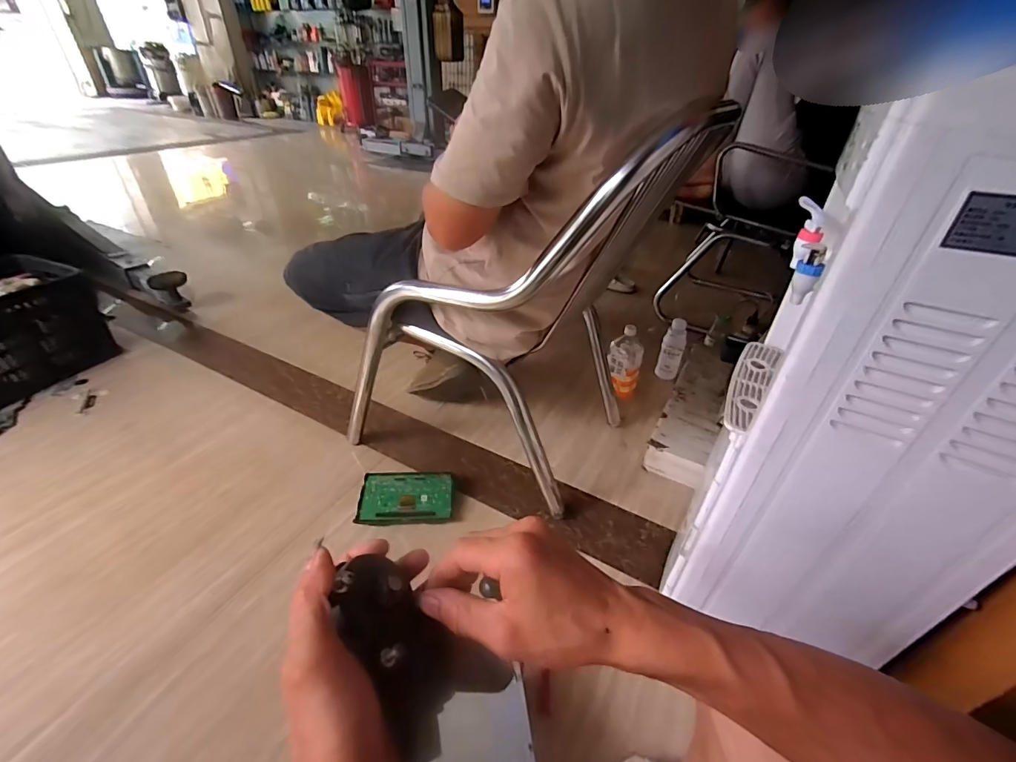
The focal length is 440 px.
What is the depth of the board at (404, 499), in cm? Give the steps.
Endpoints: (358, 499), (454, 499)
True size: about 20.8 cm
Apparent size = 454 - 358 = 96 px
Distance = focal length * true size / apparent size = 440 * 20.8 / 96 = 95.3 cm
